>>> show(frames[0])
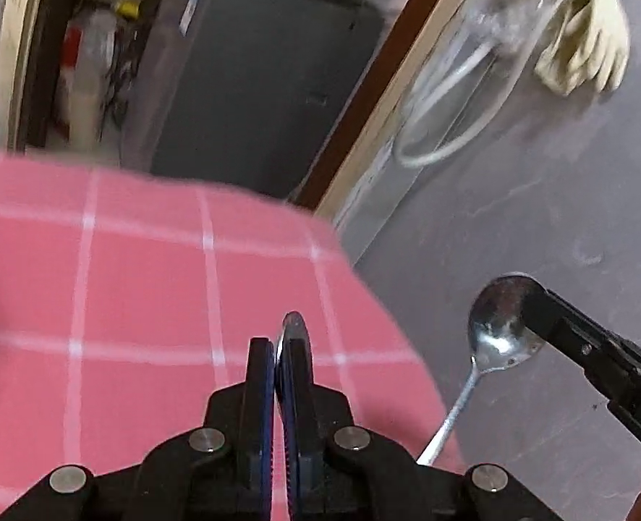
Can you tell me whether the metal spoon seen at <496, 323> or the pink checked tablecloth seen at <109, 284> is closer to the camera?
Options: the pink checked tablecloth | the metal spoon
the metal spoon

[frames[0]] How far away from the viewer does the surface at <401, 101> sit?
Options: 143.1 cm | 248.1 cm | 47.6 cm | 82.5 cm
82.5 cm

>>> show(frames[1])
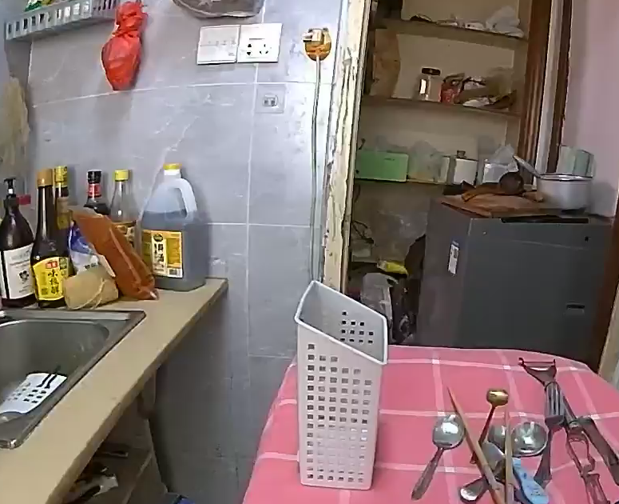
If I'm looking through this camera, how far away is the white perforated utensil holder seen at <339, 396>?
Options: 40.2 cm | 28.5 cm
40.2 cm

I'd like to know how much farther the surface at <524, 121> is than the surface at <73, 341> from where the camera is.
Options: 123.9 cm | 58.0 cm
123.9 cm

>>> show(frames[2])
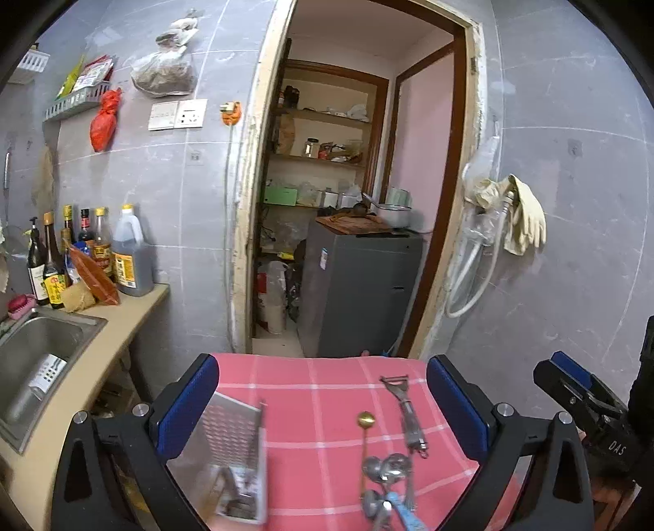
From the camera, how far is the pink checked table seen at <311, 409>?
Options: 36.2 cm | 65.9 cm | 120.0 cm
36.2 cm

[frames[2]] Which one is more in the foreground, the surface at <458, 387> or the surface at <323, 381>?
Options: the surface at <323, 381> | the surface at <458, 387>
the surface at <458, 387>

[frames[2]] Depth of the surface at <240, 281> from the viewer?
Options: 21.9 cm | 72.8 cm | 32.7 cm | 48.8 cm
72.8 cm

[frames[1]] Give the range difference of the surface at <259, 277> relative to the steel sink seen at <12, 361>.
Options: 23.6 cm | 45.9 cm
23.6 cm

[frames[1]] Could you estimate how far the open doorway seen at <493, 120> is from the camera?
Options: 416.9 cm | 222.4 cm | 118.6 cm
222.4 cm

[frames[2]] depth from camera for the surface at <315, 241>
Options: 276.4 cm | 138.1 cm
138.1 cm

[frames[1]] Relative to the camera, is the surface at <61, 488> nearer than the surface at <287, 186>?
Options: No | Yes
Yes

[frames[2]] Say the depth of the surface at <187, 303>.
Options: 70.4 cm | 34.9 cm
70.4 cm

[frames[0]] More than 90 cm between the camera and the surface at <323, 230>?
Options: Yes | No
No

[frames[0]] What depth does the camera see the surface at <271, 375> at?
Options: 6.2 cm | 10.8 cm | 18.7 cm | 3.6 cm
10.8 cm

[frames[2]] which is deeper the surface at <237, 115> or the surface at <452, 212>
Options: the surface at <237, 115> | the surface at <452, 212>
the surface at <452, 212>

